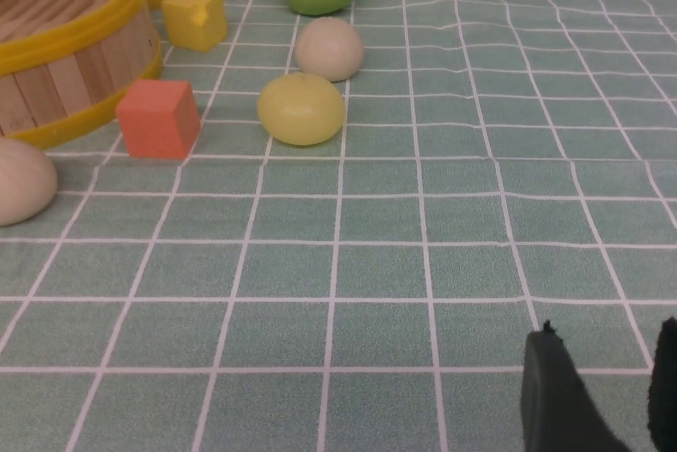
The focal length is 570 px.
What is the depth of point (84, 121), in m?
0.374
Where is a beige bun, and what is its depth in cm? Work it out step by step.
Position in the image: (14, 173)
Opposite edges: (14, 139), (14, 223)
Size in the image = 223 - 139 = 84 px
Actual size: about 4.6 cm
Distance from the camera = focal length * actual size / size in the image = 570 * 4.6 / 84 = 31.2 cm
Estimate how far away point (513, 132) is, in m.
0.387
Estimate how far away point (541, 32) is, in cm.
50.0
